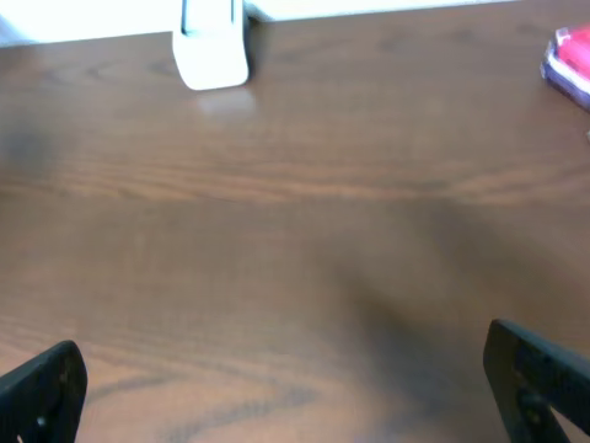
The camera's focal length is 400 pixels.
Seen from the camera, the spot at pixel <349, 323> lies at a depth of 32.0 cm.
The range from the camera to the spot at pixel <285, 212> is 39.1 cm.
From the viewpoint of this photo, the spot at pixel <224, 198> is 41.0 cm away.
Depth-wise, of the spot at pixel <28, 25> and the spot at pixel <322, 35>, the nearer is the spot at pixel <322, 35>.
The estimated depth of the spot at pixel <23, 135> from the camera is 51.9 cm.
